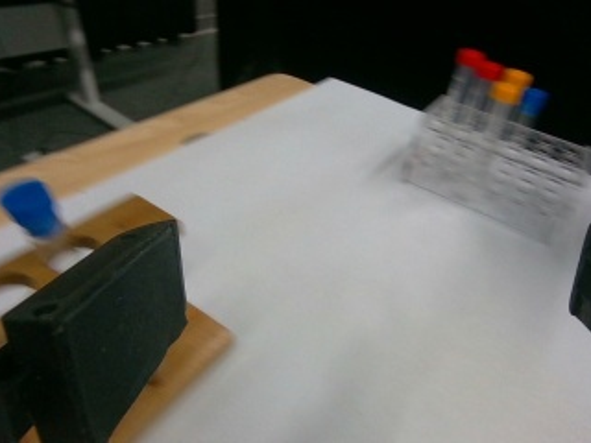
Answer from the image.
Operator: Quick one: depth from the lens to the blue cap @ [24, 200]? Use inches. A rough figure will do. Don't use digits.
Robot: Six inches.
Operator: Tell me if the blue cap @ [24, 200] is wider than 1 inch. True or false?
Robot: False.
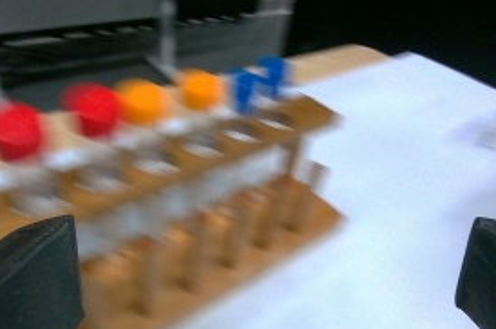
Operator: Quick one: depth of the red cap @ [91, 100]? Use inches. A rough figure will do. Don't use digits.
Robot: Six inches.
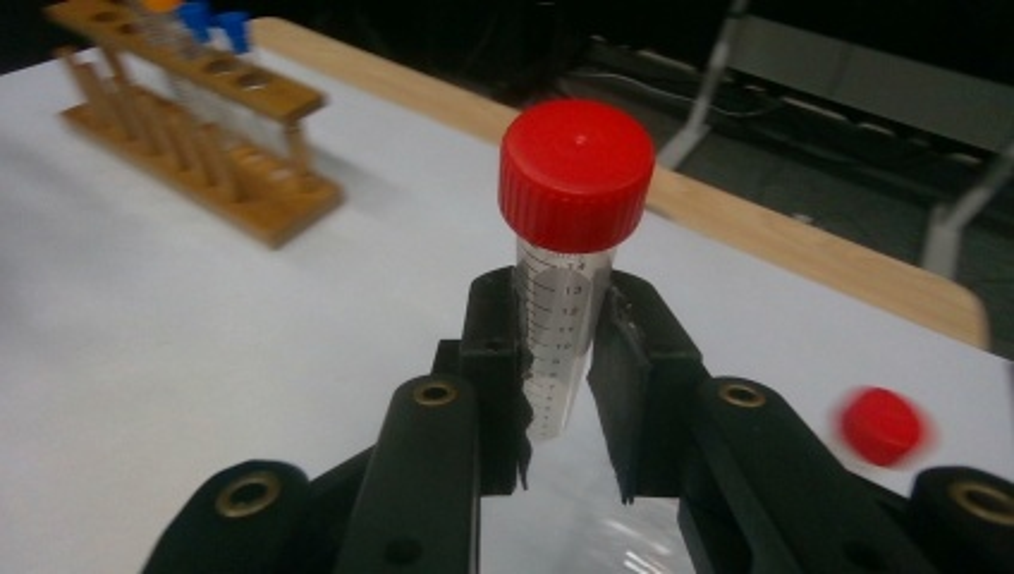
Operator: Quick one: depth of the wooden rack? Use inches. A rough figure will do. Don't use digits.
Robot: Fourteen inches.
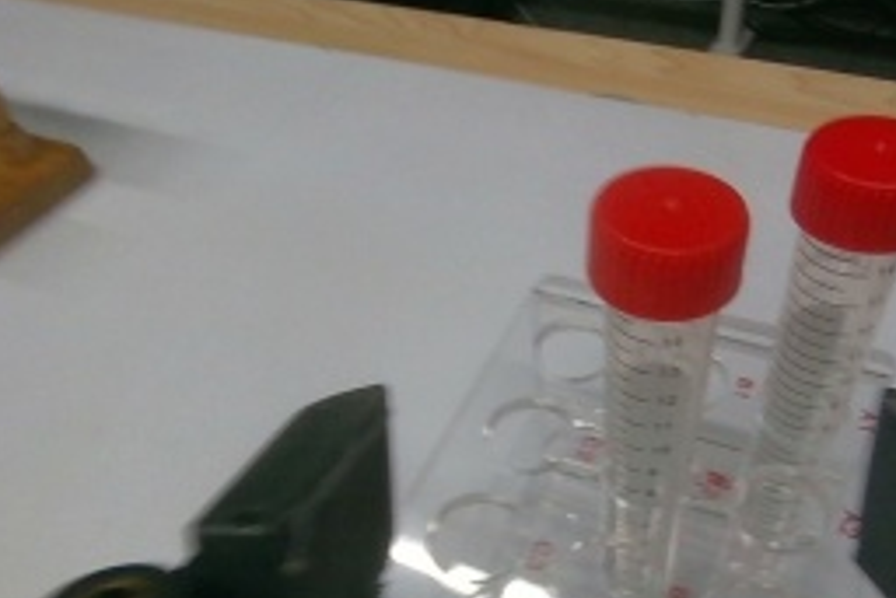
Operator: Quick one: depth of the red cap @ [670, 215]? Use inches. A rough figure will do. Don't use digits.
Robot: Four inches.
